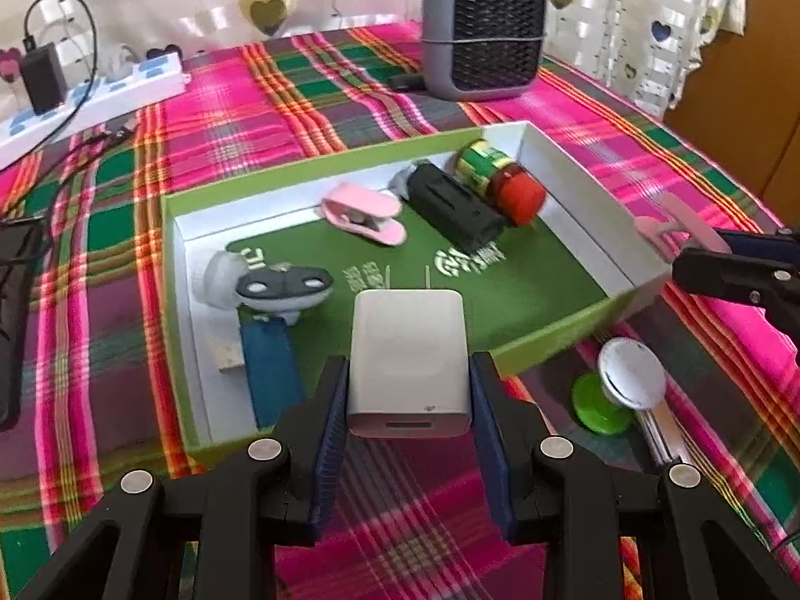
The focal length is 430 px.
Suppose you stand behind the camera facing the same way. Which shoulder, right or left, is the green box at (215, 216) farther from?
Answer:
Right.
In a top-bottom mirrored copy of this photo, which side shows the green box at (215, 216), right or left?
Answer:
Left.
